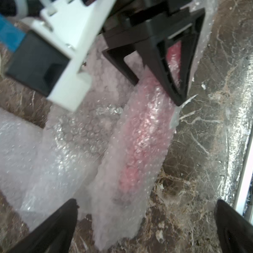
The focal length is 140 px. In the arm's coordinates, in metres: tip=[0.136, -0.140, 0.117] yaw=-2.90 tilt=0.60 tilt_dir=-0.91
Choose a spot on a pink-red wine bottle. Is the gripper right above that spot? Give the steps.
Pink-red wine bottle: pixel (140, 140)
Spot straight below the gripper: (165, 169)
Gap right in the image ≈ -0.018 m
Gap up in the image ≈ 0.040 m
Image right, in the arm's axes = (cos(yaw), sin(yaw)) = (cos(-2.90), sin(-2.90)) = (-0.971, -0.239)
Image up, in the arm's axes = (-sin(yaw), cos(yaw)) = (0.239, -0.971)
Move = gap right * image right + gap up * image up = -0.018 * (-0.971, -0.239) + 0.040 * (0.239, -0.971) = (0.027, -0.035) m
Goal = tip + move = (0.136, -0.140) + (0.027, -0.035) = (0.163, -0.175) m
Distance to move = sqrt(0.027^2 + (-0.035)^2) = 0.044 m
Lined up (within 0.02 m)? 0.044 >= 0.02, so no
